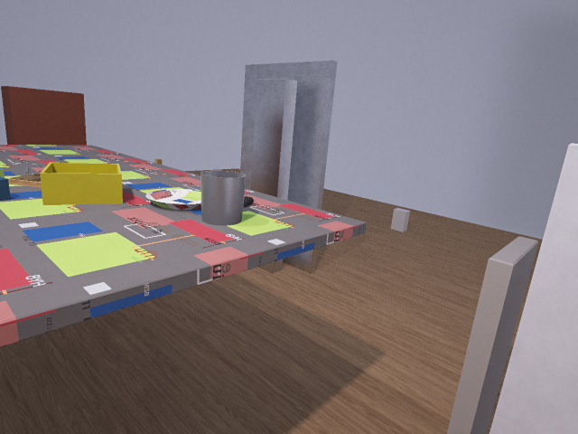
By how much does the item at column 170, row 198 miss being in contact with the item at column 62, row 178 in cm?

5

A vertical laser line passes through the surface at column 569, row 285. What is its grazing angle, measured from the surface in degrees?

0

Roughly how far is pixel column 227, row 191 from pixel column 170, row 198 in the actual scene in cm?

27

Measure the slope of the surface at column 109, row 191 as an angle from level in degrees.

90

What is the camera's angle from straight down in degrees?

75

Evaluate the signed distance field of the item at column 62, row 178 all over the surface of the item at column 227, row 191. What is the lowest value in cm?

22

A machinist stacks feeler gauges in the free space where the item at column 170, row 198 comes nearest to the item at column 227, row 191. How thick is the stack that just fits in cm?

4

